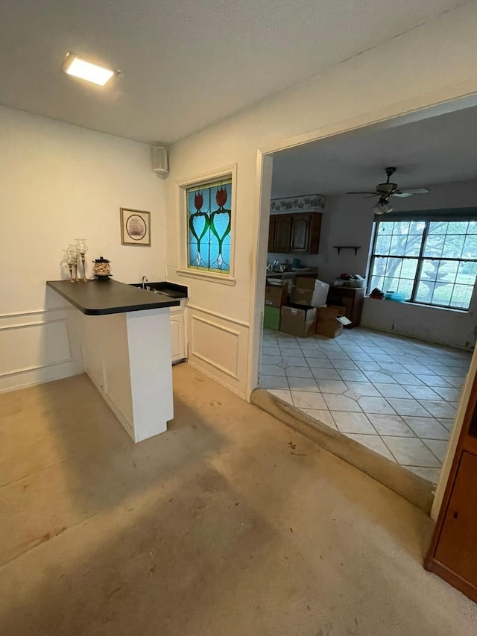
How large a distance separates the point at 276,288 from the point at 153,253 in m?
2.12

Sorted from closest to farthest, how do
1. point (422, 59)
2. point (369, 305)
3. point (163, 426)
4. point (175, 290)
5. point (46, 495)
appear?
point (422, 59)
point (46, 495)
point (163, 426)
point (175, 290)
point (369, 305)

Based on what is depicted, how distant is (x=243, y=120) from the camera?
86.7 inches

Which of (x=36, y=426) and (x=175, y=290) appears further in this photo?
(x=175, y=290)

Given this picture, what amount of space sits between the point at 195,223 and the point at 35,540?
2787 millimetres

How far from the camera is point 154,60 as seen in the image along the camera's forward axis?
1.62 metres

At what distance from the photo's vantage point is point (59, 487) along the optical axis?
1632mm

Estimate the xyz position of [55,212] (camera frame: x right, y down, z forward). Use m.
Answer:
(-1.72, -0.99, 2.57)

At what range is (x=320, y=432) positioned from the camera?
2100 mm

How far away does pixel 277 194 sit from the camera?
546 cm

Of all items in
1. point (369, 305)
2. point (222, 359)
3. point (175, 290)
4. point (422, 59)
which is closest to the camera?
point (422, 59)

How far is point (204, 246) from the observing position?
298cm

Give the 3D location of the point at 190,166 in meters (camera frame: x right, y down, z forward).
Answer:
(-0.49, -1.54, 2.79)

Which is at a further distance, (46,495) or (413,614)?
(46,495)

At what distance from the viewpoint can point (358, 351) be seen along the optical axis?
3.88 m

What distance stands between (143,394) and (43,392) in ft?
4.44

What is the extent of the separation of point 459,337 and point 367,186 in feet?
9.07

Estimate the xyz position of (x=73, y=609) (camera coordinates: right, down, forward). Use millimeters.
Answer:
(-656, 1157, 1088)

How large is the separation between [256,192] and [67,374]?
2639mm

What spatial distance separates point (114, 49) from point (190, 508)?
2.61m

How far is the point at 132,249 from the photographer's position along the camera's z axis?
313 cm

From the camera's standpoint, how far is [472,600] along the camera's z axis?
116cm

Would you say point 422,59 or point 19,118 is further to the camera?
point 19,118
